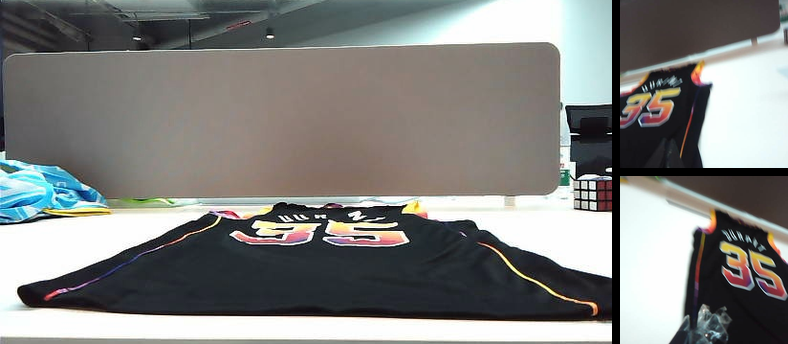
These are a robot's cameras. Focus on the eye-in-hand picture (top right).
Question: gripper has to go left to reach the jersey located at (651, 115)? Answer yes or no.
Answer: Yes.

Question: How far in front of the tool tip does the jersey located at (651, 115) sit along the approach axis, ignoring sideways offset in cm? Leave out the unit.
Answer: 29.3

